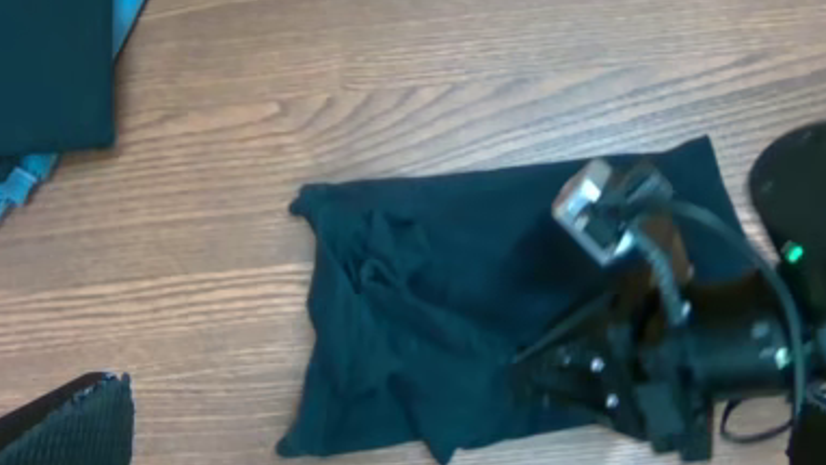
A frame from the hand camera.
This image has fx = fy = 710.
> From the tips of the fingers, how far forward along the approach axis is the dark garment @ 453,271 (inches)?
around 13.0 inches
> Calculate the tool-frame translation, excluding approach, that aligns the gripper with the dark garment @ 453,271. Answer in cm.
1.0 centimeters to the left and 20.5 centimeters down
